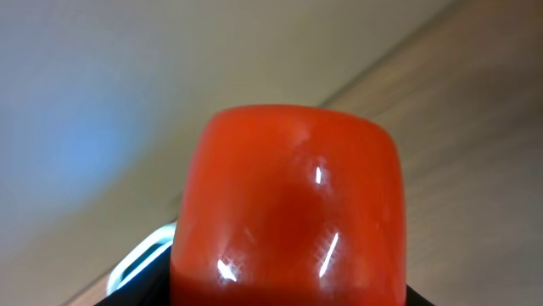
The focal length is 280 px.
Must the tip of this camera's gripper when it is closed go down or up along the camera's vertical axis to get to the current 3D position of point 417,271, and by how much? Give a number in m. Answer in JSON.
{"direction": "down", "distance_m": 0.059}

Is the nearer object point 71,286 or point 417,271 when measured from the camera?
point 417,271

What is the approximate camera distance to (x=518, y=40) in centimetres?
23.2

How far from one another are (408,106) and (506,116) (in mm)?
72

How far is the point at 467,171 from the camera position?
22.1 centimetres

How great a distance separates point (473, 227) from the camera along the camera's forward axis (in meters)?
0.21

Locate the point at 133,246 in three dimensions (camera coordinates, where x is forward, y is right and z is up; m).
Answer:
(0.319, -0.158, -0.109)

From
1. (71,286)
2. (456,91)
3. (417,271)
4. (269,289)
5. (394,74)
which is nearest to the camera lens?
(269,289)

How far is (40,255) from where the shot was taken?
0.26 metres

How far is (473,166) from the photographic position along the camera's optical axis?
0.721 ft

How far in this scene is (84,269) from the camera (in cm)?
31.4

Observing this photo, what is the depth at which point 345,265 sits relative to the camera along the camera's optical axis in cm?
6.4

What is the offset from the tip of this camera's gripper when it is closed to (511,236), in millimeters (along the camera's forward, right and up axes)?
(104, 176, -27)

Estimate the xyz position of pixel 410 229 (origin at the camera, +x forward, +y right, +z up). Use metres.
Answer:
(0.225, 0.116, -0.064)

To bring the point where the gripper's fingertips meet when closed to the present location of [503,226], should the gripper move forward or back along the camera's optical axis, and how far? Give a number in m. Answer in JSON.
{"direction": "forward", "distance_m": 0.107}

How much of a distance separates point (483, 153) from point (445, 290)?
111mm

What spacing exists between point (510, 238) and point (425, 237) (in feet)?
0.18

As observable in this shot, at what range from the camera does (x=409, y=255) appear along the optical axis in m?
0.22

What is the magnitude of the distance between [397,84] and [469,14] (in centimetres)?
9.0

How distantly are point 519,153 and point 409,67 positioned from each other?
11.4 centimetres

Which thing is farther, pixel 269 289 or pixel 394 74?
pixel 394 74

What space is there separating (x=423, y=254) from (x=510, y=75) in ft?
0.54

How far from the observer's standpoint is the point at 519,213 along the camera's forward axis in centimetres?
20.0

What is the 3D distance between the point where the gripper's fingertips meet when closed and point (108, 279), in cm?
34.0

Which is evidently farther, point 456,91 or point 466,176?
point 456,91

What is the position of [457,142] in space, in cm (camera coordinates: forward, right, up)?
(22.9, 15.9, 0.8)

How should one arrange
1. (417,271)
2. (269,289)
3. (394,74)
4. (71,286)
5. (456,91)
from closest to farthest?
(269,289) < (417,271) < (456,91) < (394,74) < (71,286)
